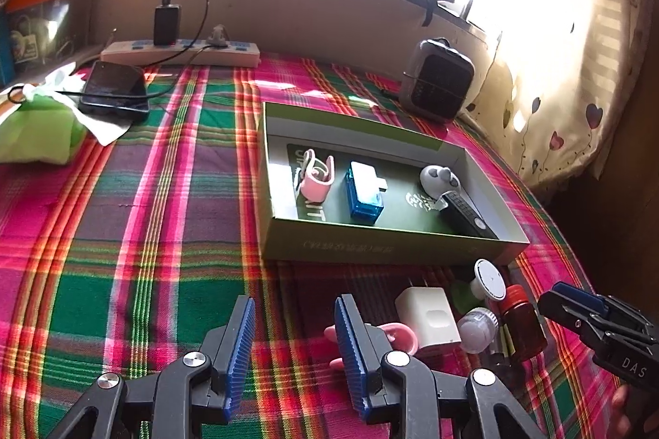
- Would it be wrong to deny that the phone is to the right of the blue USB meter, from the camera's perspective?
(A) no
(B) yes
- (A) no
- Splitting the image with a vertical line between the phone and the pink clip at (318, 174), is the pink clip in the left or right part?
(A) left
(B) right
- (B) right
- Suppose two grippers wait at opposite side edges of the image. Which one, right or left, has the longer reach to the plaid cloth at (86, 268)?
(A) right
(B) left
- (A) right
